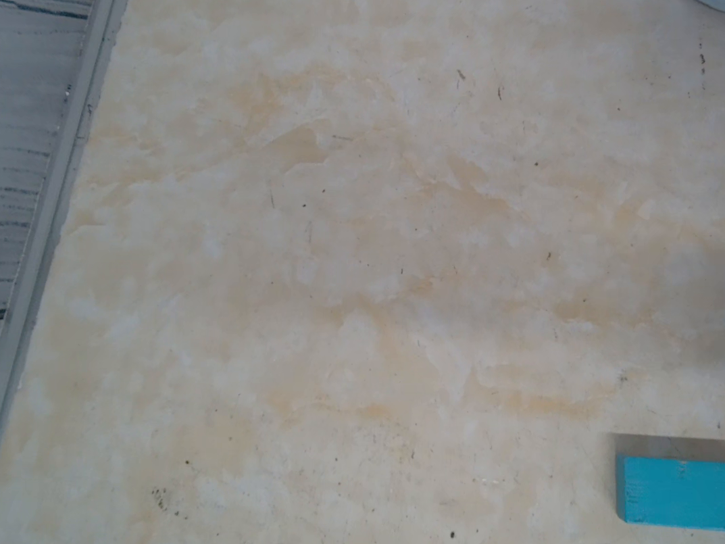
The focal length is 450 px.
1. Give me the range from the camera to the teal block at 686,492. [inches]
about 7.6 in
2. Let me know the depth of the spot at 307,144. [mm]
about 308 mm
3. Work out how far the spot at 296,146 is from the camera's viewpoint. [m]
about 0.309 m
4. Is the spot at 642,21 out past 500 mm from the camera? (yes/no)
no
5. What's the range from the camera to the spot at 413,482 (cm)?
about 23.8 cm
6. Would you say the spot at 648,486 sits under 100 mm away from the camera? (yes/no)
no
